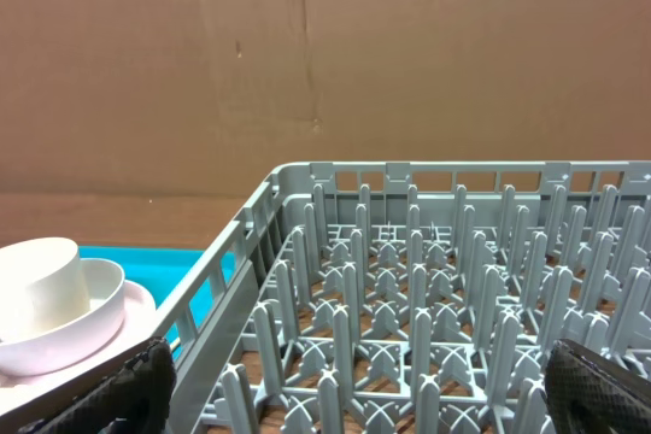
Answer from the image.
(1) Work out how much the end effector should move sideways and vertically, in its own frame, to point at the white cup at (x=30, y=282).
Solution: Move 9.6 inches to the left and 3.7 inches down.
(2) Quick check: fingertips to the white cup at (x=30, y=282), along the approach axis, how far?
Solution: Around 6.5 inches to go.
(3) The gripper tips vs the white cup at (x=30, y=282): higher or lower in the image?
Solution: In the image, the gripper tips appear lower than the white cup at (x=30, y=282).
